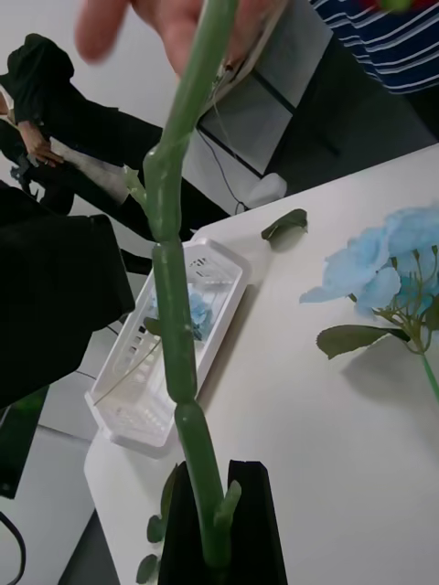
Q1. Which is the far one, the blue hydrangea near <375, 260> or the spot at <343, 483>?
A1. spot at <343, 483>

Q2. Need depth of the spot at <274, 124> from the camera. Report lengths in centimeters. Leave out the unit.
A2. 266.3

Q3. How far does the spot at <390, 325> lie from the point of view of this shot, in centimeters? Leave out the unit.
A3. 37.4

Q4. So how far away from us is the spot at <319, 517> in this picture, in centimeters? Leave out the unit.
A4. 34.3

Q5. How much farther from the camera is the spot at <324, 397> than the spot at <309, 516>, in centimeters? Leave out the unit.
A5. 5.6

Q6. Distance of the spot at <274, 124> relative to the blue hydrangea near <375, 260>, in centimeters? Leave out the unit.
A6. 271.6

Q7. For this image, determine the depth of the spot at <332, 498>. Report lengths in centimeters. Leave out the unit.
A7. 34.2

